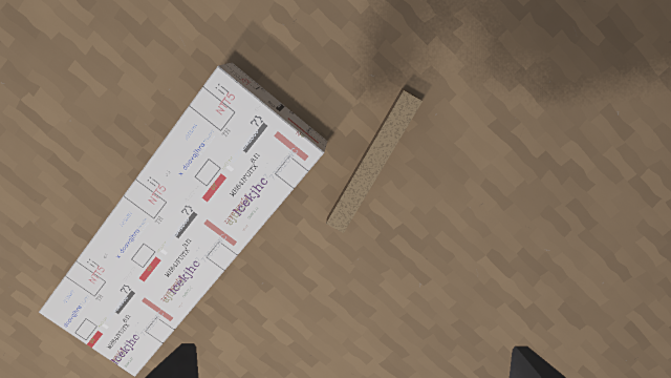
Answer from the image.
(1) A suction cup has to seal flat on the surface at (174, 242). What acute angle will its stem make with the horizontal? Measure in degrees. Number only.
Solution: 90
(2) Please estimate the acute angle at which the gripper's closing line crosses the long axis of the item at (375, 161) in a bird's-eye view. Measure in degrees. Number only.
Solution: 62
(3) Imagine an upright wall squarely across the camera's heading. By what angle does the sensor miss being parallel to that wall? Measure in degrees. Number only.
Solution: 72
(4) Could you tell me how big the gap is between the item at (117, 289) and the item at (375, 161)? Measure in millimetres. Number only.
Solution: 27
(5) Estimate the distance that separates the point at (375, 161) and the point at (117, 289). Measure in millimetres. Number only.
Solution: 203
